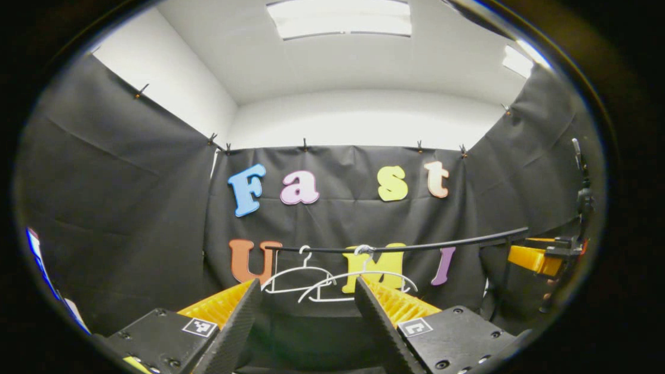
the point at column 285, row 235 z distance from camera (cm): 93.3
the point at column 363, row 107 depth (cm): 188.1
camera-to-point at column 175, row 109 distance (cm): 117.6
